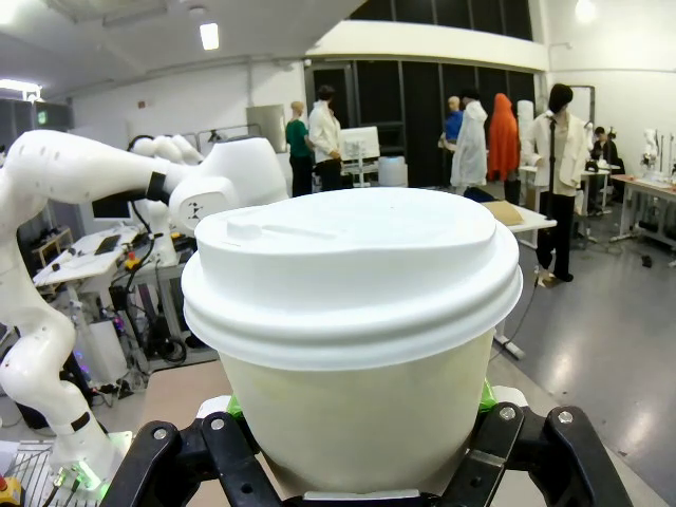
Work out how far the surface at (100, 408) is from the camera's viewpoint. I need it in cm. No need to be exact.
approx. 199 centimetres
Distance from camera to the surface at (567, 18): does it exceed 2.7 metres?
yes
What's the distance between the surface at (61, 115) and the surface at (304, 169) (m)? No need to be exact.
approx. 4.00 metres
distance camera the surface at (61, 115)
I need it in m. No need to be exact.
approx. 4.52 metres
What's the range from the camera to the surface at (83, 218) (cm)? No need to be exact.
approx. 457 centimetres
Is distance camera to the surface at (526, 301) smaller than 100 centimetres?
no
